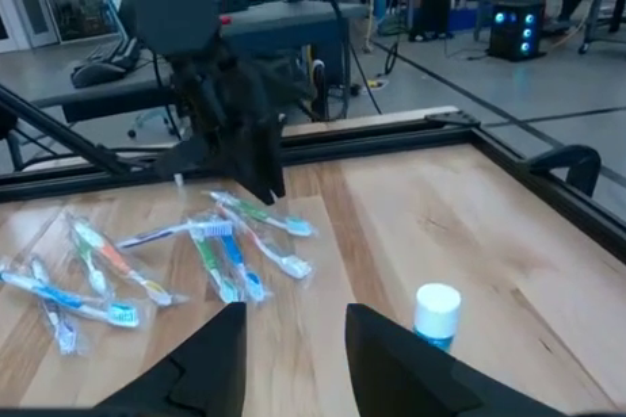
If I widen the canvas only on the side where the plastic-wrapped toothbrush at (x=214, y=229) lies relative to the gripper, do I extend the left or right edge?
left
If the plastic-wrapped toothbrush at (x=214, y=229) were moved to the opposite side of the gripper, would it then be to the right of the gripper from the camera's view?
yes
